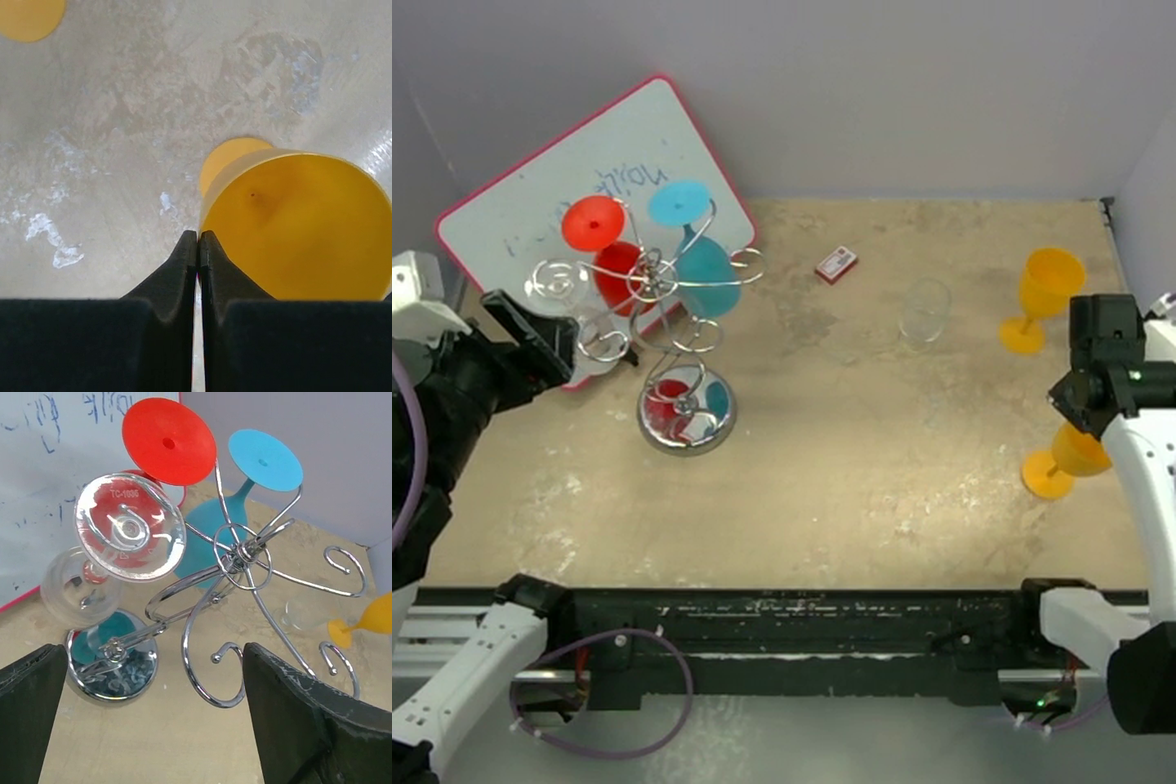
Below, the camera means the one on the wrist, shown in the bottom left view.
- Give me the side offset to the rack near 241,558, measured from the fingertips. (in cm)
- right: 5.9 centimeters
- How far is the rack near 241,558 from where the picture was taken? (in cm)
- about 25.8 centimeters
